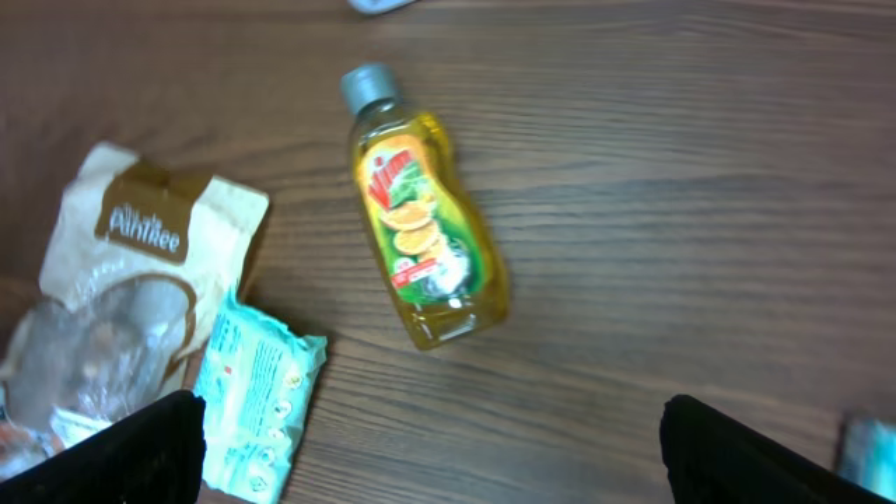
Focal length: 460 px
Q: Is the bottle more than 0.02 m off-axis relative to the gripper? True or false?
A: True.
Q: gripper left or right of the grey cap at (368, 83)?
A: Right.
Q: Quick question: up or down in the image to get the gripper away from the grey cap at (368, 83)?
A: Down.
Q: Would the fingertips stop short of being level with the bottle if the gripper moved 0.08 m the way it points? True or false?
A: True.
